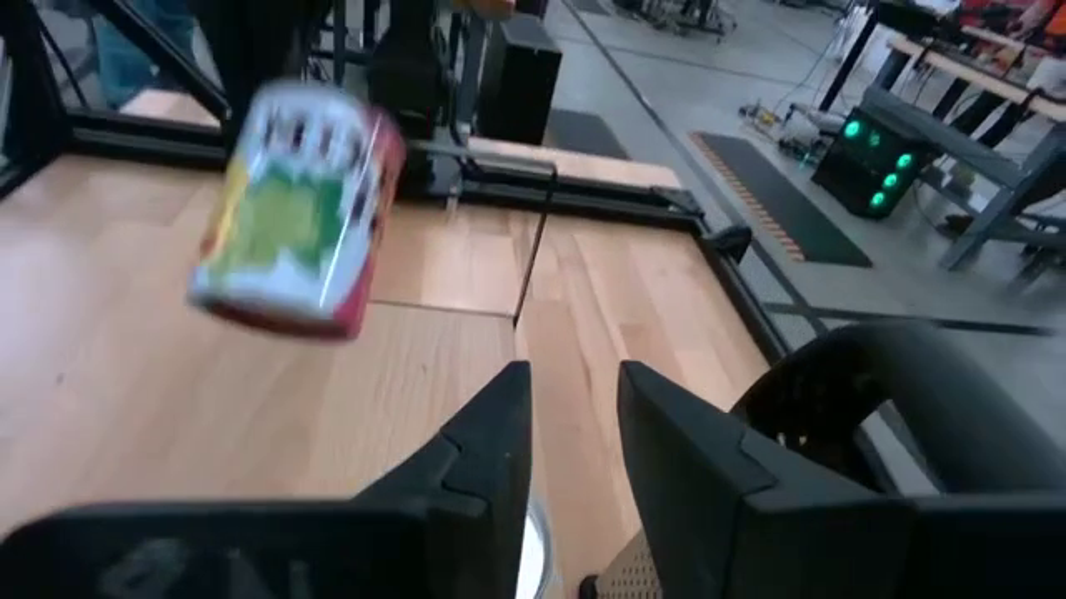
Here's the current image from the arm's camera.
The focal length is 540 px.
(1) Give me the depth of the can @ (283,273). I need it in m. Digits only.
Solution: 0.181
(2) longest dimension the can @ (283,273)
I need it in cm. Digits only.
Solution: 9.4
